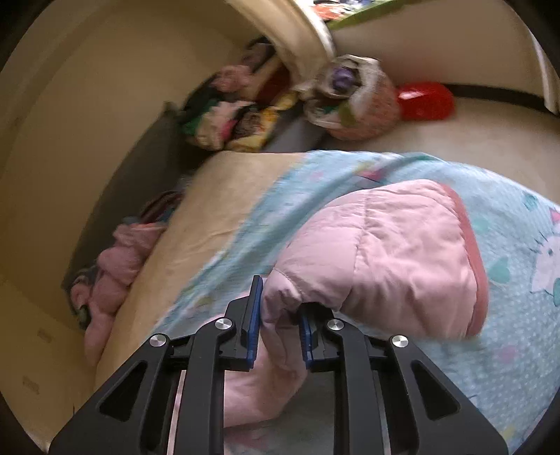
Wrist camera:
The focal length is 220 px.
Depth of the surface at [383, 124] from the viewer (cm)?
96.1 cm
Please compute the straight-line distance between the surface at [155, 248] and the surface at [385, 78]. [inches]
61.7 in
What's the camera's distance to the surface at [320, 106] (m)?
1.084 m
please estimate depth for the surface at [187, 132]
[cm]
129.2 cm
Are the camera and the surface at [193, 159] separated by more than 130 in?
no
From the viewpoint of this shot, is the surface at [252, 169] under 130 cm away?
yes
